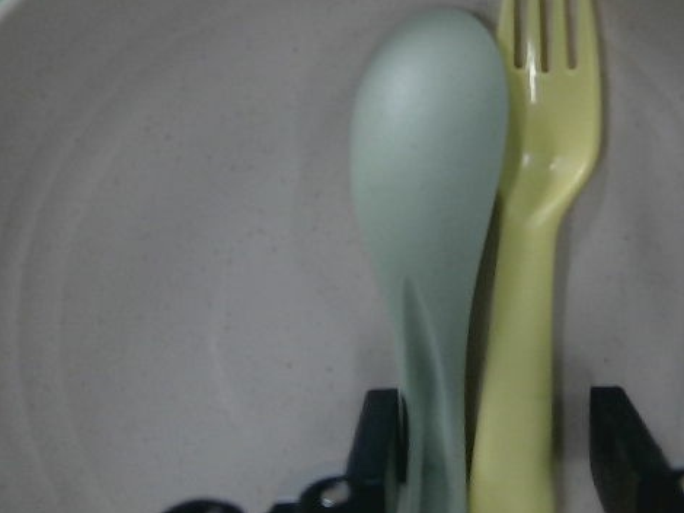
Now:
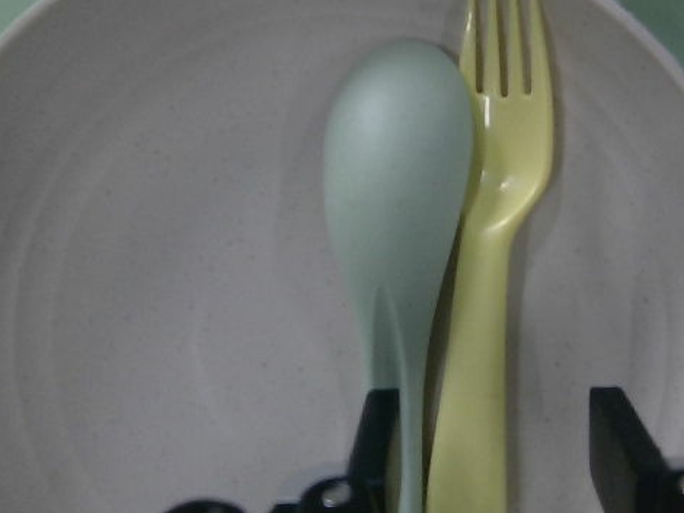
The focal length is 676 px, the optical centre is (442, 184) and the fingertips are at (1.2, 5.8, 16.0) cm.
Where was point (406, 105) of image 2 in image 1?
[441, 81]
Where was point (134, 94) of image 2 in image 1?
[142, 74]
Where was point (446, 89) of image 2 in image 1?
[480, 64]
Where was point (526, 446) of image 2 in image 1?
[573, 449]
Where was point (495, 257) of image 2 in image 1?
[539, 246]
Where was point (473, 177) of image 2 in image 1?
[511, 159]
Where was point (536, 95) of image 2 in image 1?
[581, 70]
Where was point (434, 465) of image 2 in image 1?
[476, 467]
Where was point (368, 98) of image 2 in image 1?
[397, 75]
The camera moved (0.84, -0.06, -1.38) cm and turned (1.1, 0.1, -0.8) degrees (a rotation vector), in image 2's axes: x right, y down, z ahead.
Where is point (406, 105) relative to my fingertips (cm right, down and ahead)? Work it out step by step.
Match in image 1: (441, 81)
Lens distortion: small
Corrected for the turn = (441, 81) rotated by (-1.1, -0.1, 0.8) degrees = (441, 94)
Parallax in x = 441 - 406 = 35 px
Pixels from centre = 441 - 442 = -1 px
Depth = (focal length × move right - pixels from centre × move ahead) / parallax = (676 × 0.84 - (-1) × (-1.38)) / 35 = (567.84 - 1.38) / 35 = 566.46 / 35 = 16.2 cm
Right of the camera = (x - centre x) × depth / focal length = (406 - 442) × 16.2 / 676 = -0.9 cm
Down from the camera = (y - centre y) × depth / focal length = (105 - 184) × 16.2 / 676 = -1.9 cm
Offset = (right, down, depth) - fingertips = (-0.9, -1.9, 16.2) - (1.2, 5.8, 16.0) = (-2.1, -7.7, 0.2) cm
Between the fingers? no
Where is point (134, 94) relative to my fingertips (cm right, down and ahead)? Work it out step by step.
Match in image 1: (142, 74)
Lens distortion: small, but the parallax is too slight for a reliable depth
Depth ≈ 16.8 cm
Right of the camera = (x - centre x) × depth / focal length = (134 - 442) × 16.8 / 676 = -7.7 cm
Down from the camera = (y - centre y) × depth / focal length = (94 - 184) × 16.8 / 676 = -2.2 cm
Offset = (right, down, depth) - fingertips = (-7.7, -2.2, 16.8) - (1.2, 5.8, 16.0) = (-8.9, -8.0, 0.8) cm
Between the fingers? no
